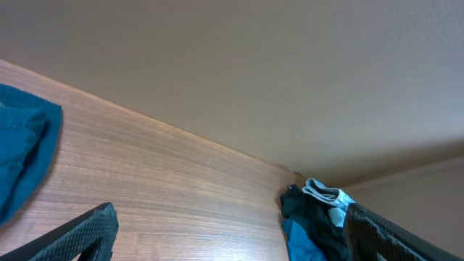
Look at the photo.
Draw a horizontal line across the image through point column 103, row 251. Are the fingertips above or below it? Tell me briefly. In the image, the fingertips are above point column 103, row 251.
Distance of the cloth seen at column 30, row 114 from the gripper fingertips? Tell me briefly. Something like 406mm.
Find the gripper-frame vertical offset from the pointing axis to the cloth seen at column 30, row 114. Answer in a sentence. Shift 62mm down.
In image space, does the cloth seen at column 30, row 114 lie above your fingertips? Yes.
